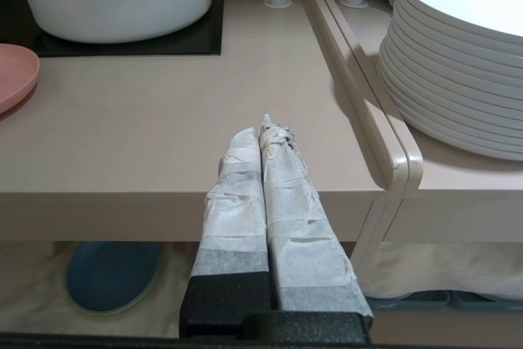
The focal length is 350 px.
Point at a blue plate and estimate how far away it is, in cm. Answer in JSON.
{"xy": [112, 275], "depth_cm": 66.3}
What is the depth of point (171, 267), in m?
0.668
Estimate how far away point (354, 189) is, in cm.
31.3
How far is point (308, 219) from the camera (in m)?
0.088
